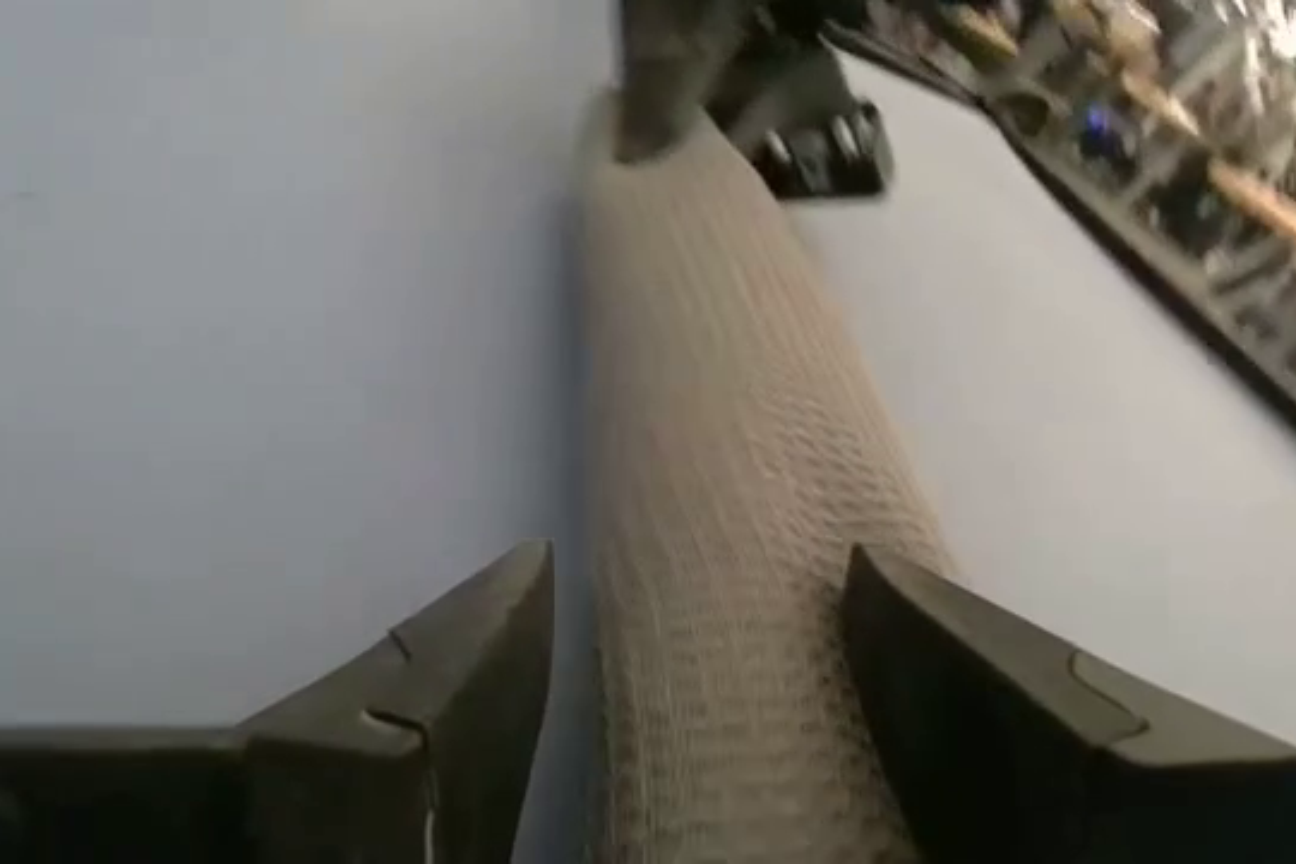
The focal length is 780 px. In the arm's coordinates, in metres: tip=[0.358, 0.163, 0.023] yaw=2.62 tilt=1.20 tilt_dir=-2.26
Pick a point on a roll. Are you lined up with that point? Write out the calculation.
Roll: at (740, 577)
Going straight down, the gripper lands at: (698, 582)
Gap right in the picture: about 0.006 m
Gap up in the picture: about 0.001 m
Picture right, in the arm's axes = (cos(yaw), sin(yaw)) = (cos(2.62), sin(2.62)) = (-0.867, 0.498)
Picture up, in the arm's axes = (-sin(yaw), cos(yaw)) = (-0.498, -0.867)
Move = gap right * picture right + gap up * picture up = 0.006 * (-0.867, 0.498) + 0.001 * (-0.498, -0.867) = (-0.006, 0.002) m
Target = tip + move = (0.358, 0.163) + (-0.006, 0.002) = (0.352, 0.165) m
Length of the move = sqrt((-0.006)^2 + 0.002^2) = 0.006 m
Lined up (within 0.02 m)? 0.006 < 0.02, so yes
